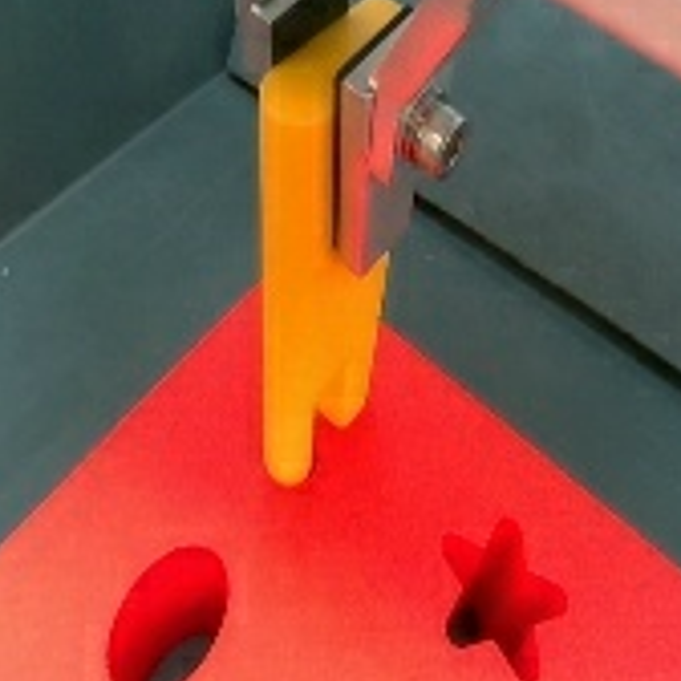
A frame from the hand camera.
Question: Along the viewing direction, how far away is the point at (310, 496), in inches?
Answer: about 7.7 inches

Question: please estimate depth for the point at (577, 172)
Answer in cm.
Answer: about 30.7 centimeters

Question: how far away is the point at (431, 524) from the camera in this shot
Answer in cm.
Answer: about 19.5 centimeters

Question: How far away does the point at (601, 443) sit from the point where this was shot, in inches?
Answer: about 11.0 inches

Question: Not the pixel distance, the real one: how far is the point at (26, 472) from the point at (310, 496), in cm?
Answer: about 12.5 centimeters

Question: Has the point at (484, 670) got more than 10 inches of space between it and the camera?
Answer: no

